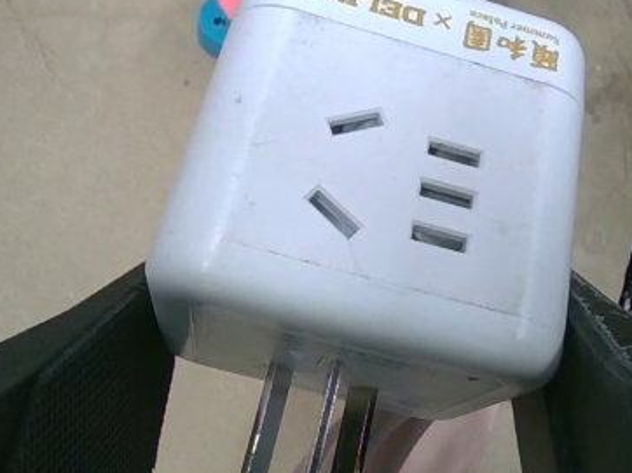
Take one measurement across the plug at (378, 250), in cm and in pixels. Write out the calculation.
Actual size: about 5.3 cm
Endpoints: (175, 186), (564, 310)
Apparent size = sqrt((564 - 175)^2 + (310 - 186)^2) = 408 px
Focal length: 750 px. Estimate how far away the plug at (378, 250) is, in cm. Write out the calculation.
Distance = focal length * actual size / apparent size = 750 * 5.3 / 408 = 9.7 cm
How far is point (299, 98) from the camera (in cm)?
10.2
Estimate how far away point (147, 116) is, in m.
0.356
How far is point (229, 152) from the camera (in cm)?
9.7
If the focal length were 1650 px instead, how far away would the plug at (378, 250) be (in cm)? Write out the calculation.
Distance = focal length * actual size / apparent size = 1650 * 5.3 / 408 = 21.4 cm
